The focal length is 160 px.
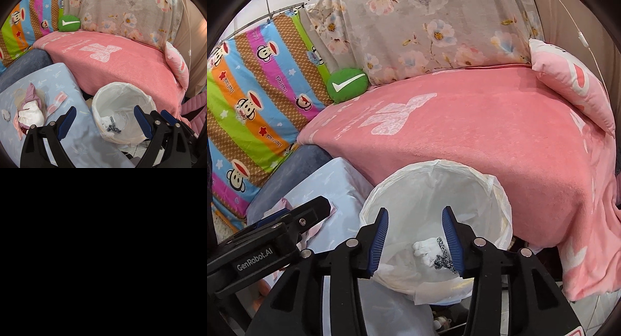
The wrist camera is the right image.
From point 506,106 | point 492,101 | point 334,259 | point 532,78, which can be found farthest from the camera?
point 532,78

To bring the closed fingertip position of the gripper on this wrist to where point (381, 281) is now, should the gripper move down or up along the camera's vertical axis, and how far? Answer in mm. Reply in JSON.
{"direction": "down", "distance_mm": 113}

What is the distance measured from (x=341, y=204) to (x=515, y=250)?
501 millimetres

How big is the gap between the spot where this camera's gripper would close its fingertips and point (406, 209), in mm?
256

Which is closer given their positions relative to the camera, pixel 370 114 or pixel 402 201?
pixel 402 201

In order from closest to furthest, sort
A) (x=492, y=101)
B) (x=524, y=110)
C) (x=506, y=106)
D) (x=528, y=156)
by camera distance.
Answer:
(x=528, y=156), (x=524, y=110), (x=506, y=106), (x=492, y=101)

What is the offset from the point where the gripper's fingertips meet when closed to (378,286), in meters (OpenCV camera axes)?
(-0.055, 0.132, 0.063)

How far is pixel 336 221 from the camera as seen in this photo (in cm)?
31.6

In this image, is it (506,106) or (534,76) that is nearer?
(506,106)

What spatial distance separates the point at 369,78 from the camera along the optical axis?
3.533 feet

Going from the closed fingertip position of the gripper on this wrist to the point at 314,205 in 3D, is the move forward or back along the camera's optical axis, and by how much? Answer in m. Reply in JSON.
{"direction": "back", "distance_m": 0.024}

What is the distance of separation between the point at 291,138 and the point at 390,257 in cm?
116.1

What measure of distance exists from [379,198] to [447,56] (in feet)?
2.742

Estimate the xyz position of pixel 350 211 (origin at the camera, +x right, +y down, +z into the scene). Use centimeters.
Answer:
(-14.1, 8.2, 32.6)

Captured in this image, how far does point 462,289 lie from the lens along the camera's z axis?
153 mm

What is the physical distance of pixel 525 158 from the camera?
22.6 centimetres

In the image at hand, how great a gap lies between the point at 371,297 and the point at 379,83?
129.2cm

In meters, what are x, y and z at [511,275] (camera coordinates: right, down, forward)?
(0.052, 0.055, 0.062)

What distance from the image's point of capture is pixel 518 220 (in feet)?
0.922

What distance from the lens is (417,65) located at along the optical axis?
0.834 m

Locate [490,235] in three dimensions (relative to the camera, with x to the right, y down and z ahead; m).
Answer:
(0.139, 0.114, 0.256)

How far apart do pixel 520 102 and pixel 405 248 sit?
494mm

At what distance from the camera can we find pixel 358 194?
396 millimetres

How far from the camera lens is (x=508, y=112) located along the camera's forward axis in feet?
1.053

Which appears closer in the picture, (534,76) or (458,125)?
(458,125)

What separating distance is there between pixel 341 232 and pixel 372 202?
9.5 centimetres

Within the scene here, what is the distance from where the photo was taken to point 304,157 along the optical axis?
74.8 cm
